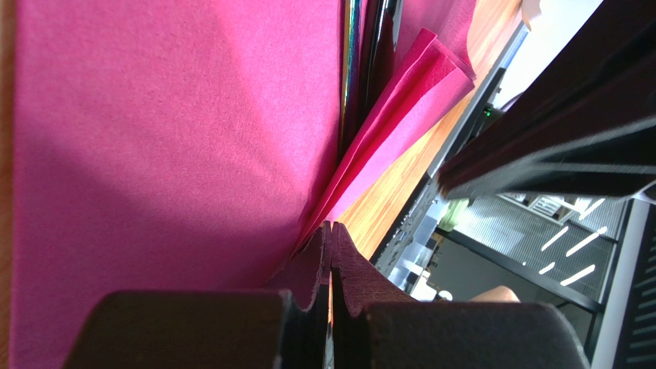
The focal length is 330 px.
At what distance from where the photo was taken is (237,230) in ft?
0.31

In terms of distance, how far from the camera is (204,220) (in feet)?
0.26

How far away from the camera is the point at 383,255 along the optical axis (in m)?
0.36

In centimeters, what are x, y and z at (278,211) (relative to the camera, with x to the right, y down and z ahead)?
(-1.8, 0.8, 10.9)

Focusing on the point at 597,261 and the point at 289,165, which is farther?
the point at 597,261

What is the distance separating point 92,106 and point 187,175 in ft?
0.08

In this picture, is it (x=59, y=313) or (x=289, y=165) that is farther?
(x=289, y=165)

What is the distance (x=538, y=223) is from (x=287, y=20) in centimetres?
479.7

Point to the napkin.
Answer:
(169,139)

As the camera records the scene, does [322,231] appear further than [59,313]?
Yes

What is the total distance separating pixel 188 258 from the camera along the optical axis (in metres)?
0.08

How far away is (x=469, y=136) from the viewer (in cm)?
45.2

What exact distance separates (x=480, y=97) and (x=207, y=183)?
1.522 feet

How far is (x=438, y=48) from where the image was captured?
10.8cm

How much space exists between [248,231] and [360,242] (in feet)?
0.48

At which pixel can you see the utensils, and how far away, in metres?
[355,69], 0.105 metres

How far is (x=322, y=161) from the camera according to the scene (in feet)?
0.39

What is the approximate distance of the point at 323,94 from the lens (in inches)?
3.85

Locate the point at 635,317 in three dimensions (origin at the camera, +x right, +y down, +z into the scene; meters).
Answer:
(2.950, 1.264, 3.216)
